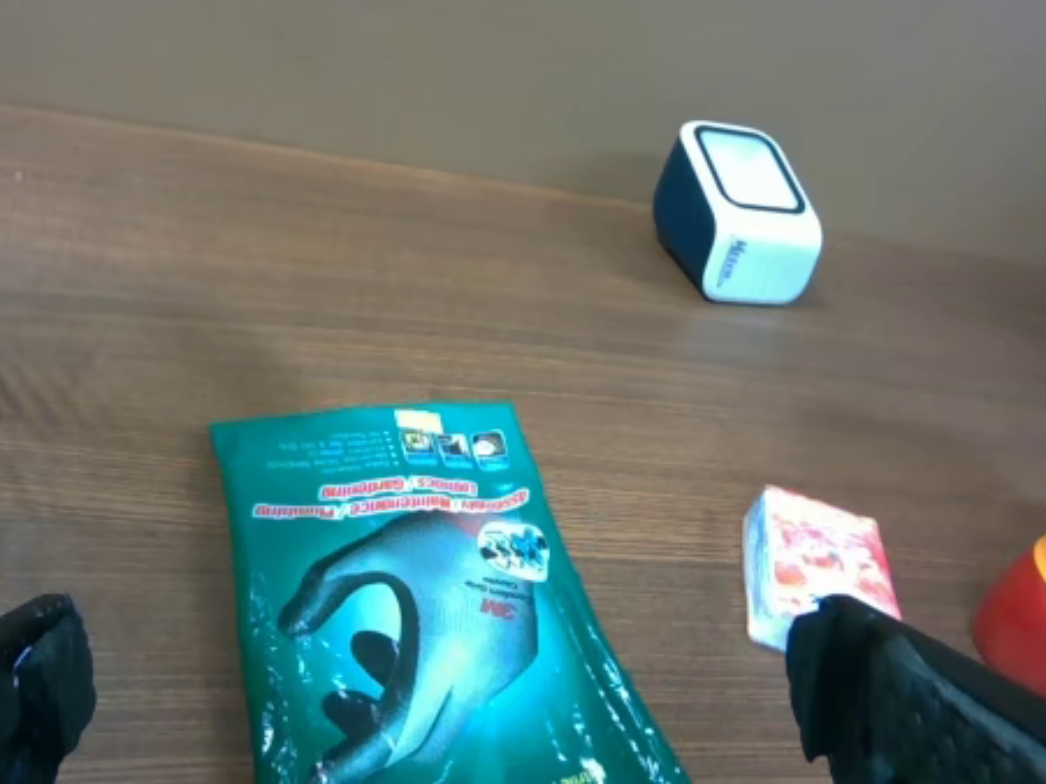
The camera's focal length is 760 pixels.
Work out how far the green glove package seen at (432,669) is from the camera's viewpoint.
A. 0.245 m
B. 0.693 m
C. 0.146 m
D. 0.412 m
A. 0.245 m
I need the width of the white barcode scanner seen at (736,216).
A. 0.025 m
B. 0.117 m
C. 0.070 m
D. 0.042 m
B. 0.117 m
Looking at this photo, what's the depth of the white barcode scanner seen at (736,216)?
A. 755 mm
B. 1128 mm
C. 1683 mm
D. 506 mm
D. 506 mm
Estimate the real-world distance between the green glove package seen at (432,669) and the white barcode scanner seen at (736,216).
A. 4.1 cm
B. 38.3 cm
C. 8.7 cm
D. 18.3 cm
B. 38.3 cm
